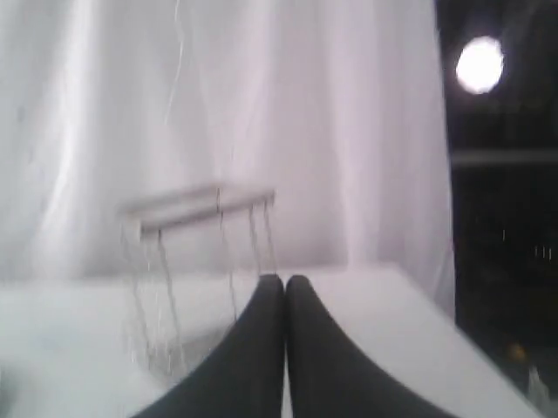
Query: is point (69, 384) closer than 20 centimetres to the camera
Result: Nope.
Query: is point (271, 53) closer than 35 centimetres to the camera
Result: Nope.
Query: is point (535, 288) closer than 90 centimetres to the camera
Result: Nope.
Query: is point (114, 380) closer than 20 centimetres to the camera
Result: Nope.
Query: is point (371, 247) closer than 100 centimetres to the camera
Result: Yep.
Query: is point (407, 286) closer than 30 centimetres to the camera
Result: Nope.
